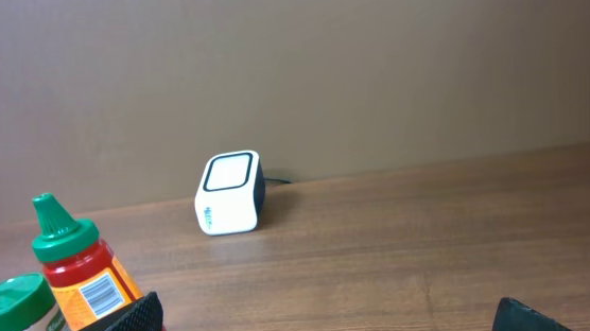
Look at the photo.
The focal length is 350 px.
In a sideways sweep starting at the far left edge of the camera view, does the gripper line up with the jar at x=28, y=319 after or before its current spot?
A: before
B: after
A
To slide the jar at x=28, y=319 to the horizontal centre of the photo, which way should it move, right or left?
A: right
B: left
A
